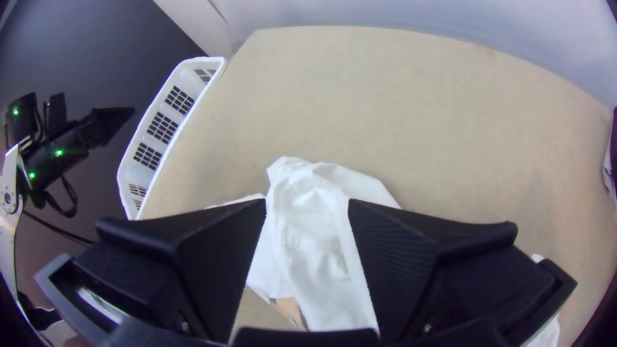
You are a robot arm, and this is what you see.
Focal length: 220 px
(1) closer one? the point at (283, 74) / the point at (459, 186)
[a] the point at (283, 74)
[b] the point at (459, 186)
Solution: b
(2) camera to the point at (236, 251) distance pls
[a] 7 centimeters
[b] 14 centimeters
Solution: a
(3) depth of the point at (427, 31)
[a] 82 centimeters
[b] 154 centimeters
[c] 292 centimeters
[d] 43 centimeters
Solution: d
(4) So how far away from us is the point at (211, 38) in this picture?
[a] 216 centimeters
[b] 108 centimeters
Solution: b
